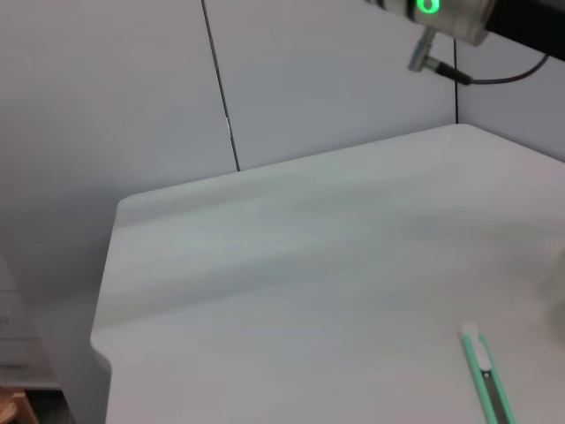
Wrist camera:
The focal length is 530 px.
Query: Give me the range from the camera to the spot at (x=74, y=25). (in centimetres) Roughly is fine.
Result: Estimated at 73 cm.
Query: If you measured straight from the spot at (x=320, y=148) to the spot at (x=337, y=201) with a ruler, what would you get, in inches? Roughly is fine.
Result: About 9 in.
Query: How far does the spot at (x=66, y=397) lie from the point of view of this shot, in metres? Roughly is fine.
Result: About 0.98 m from the camera.
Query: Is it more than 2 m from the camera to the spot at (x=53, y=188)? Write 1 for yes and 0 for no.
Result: 0
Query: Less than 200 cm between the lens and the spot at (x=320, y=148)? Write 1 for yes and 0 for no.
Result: 1
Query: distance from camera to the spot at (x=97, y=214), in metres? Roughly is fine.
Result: Maybe 0.85 m.
